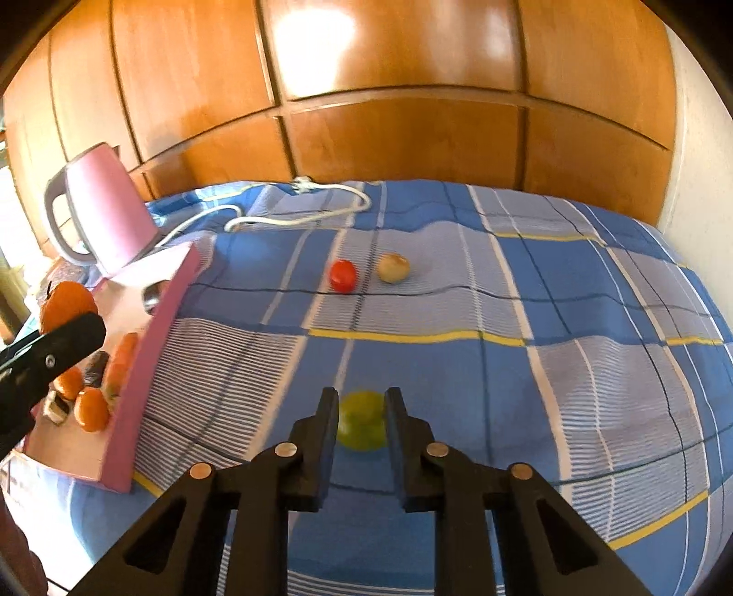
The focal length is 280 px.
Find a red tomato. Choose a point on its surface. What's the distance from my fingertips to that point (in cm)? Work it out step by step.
Where the fingertips would meet: pixel (362, 397), depth ≈ 12.9 cm
Red tomato: pixel (342, 275), depth ≈ 23.0 cm
Ahead = object depth - fingertip depth = 23.0 - 12.9 = 10.1 cm
Right of the fingertips ≈ -1.5 cm
Down from the fingertips ≈ -7.3 cm
Total distance = √(ahead² + right² + down²) = √(10.1² + (-1.5)² + (-7.3)²) = 12.6 cm
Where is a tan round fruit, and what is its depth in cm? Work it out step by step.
Pixel: (393, 268)
Edges: (374, 268), (410, 268)
Size in pixels = 410 - 374 = 36 px
Real size ≈ 3.0 cm
Depth = focal length × real size / size in pixels = 280 × 3.0 / 36 = 23.3 cm
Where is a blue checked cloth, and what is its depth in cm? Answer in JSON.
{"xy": [527, 367], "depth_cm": 16.1}
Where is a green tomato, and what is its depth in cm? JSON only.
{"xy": [362, 424], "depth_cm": 12.7}
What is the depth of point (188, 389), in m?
0.18
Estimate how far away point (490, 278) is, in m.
0.23
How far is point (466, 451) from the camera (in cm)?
13.0
